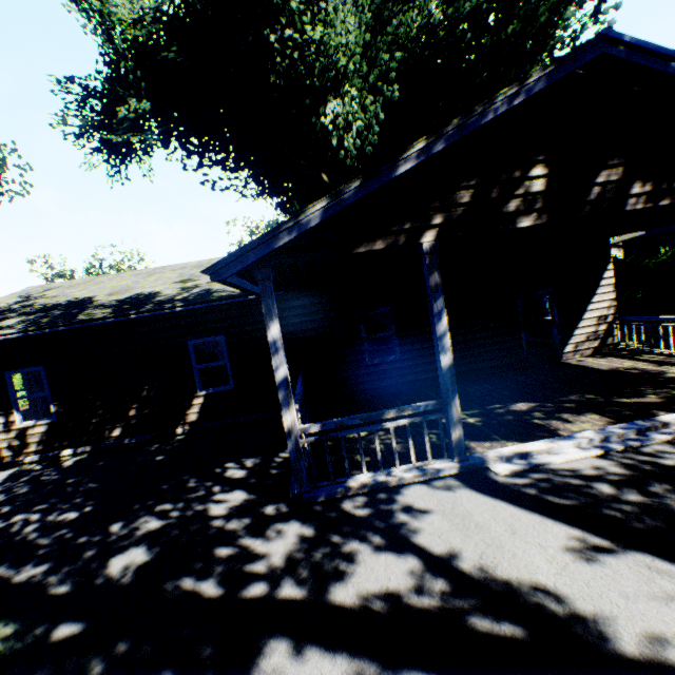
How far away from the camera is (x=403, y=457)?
5.93 m

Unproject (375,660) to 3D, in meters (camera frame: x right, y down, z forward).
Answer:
(0.31, 2.62, 2.74)

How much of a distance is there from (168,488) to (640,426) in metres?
8.34

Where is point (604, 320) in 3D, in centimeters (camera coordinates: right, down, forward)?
(845, -55, 1066)

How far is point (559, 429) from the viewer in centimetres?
597

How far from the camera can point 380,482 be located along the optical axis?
510 centimetres

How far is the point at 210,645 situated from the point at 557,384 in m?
8.66

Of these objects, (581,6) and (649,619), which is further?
(581,6)

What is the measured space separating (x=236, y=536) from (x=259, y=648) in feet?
5.90

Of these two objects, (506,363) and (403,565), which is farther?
(506,363)

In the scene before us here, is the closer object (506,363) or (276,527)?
(276,527)

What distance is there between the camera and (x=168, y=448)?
884 cm

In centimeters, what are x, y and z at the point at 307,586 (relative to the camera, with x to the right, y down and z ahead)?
(-32, 266, 360)

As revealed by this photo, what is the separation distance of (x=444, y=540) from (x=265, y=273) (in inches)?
161

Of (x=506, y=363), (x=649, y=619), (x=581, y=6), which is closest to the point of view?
(x=649, y=619)

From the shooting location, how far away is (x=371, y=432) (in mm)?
7285

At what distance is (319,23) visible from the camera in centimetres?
1172

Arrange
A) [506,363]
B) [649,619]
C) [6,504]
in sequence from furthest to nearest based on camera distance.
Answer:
[506,363], [6,504], [649,619]

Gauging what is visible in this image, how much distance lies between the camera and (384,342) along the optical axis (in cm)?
2033

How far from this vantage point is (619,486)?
4.36 metres

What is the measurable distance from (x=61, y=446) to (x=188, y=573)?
26.8 ft

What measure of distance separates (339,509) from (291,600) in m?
1.52

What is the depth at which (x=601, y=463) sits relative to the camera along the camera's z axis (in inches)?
194
